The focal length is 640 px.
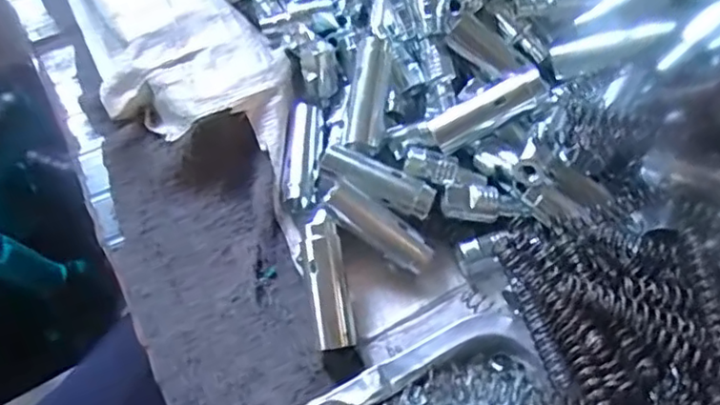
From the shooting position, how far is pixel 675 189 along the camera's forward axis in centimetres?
32.4

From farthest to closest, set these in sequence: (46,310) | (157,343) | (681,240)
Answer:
(46,310) → (157,343) → (681,240)

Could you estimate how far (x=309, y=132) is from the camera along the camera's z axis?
0.41 m

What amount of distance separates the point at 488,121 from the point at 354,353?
0.15m

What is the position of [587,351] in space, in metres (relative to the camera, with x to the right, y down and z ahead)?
(0.114, 0.075, 0.323)

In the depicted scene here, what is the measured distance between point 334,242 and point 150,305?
11.7cm

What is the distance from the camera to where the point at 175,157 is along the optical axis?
412 millimetres

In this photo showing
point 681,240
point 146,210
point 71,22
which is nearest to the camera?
point 681,240

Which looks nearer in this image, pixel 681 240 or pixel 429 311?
pixel 681 240

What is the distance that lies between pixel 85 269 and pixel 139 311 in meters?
0.30

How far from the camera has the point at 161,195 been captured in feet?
1.36

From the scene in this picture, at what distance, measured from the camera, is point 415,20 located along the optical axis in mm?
421

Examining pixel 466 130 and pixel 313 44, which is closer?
pixel 466 130

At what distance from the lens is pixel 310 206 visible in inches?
15.97

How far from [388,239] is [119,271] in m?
0.17

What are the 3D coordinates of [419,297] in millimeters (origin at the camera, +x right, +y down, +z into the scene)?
(34, 55, 375)

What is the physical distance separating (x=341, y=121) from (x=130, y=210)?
0.480ft

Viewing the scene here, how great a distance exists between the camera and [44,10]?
20.16 inches

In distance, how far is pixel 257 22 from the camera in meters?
0.45

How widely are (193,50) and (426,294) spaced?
220mm

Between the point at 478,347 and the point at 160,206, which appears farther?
the point at 160,206

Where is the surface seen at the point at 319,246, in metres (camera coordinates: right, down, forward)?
(-0.022, 0.024, 0.359)

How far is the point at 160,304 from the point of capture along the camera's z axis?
37.9 centimetres
